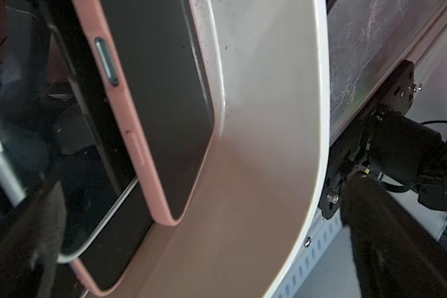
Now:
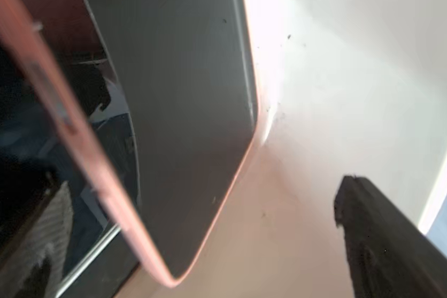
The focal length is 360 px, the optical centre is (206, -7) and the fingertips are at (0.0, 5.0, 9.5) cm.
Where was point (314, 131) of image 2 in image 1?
[252, 118]
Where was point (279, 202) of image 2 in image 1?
[237, 177]
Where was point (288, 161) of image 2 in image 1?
[239, 144]
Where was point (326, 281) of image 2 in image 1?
[275, 230]
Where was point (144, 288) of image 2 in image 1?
[157, 243]
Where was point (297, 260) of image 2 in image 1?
[256, 214]
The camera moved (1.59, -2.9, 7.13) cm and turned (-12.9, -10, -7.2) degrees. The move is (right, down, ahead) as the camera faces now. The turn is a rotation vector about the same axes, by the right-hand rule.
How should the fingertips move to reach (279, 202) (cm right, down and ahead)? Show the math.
Match in image 1: (237, 177)
Lens distortion: small
Corrected for the turn = (237, 177) rotated by (12.9, 10, 7.2) degrees = (279, 93)
Parallax in y = 93 - 202 = -109 px
Pixels from centre = 93 - (-7) = 100 px
Depth = (focal length * move down - pixels from centre * move ahead) / parallax = (360 * (-2.9) - 100 * 7.13) / (-109) = (-1044 - 713) / (-109) = -1757 / (-109) = 16.1 cm
Right of the camera ≈ 3.3 cm
Down from the camera ≈ 8.8 cm
From the fingertips = (right, down, depth) - fingertips = (3.3, 8.8, 16.1) - (0.0, 5.0, 9.5) = (3.3, 3.8, 6.6) cm
If I closed now, would that point be between the fingertips? no
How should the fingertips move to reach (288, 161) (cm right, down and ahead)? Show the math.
Match in image 1: (239, 144)
Lens distortion: small
Corrected for the turn = (239, 144) rotated by (12.9, 10, 7.2) degrees = (286, 65)
Parallax in y = 65 - 161 = -96 px
Pixels from centre = 65 - (-7) = 72 px
Depth = (focal length * move down - pixels from centre * move ahead) / parallax = (360 * (-2.9) - 72 * 7.13) / (-96) = (-1044 - 513.36) / (-96) = -1557.36 / (-96) = 16.2 cm
Right of the camera ≈ 3.7 cm
Down from the camera ≈ 7.0 cm
From the fingertips = (right, down, depth) - fingertips = (3.7, 7.0, 16.2) - (0.0, 5.0, 9.5) = (3.7, 2.0, 6.7) cm
If I closed now, would that point be between the fingertips? no
